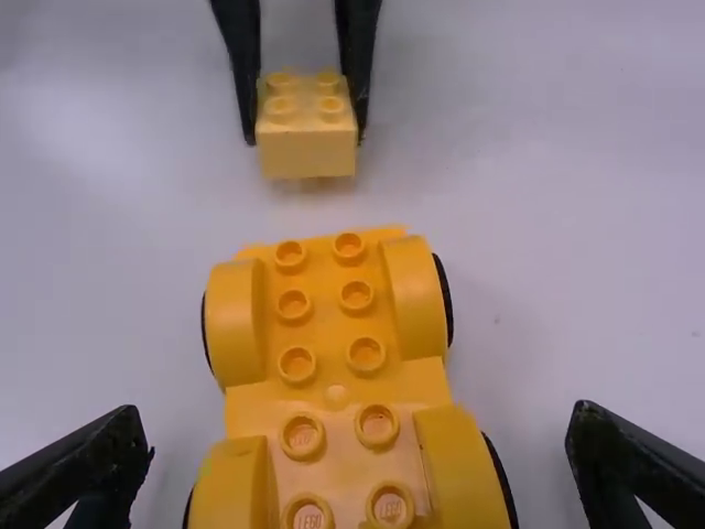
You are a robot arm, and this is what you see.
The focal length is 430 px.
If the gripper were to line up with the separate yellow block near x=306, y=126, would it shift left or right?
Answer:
left
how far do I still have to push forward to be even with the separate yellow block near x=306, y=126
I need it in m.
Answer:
0.075
